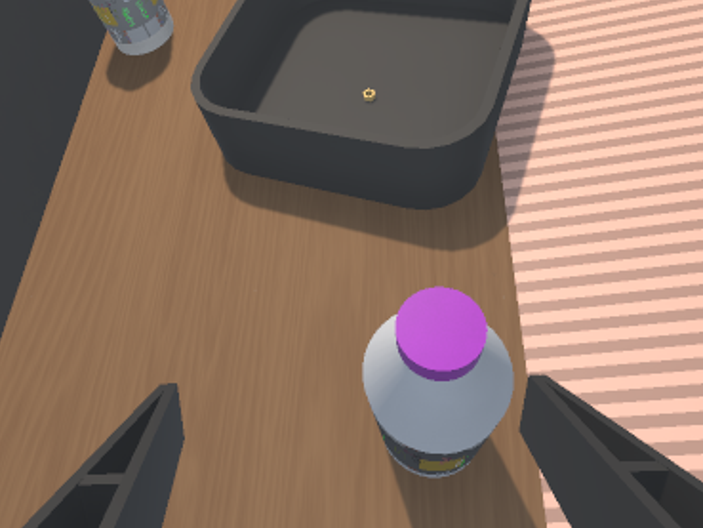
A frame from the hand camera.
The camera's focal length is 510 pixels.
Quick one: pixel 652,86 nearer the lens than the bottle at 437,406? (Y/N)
N

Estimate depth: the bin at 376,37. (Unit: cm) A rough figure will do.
Approx. 50 cm

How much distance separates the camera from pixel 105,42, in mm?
Approx. 559 mm

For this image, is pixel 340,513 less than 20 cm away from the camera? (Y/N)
N

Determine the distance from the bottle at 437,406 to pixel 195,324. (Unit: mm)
Approx. 242 mm

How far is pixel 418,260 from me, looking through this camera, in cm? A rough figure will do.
Approx. 39 cm

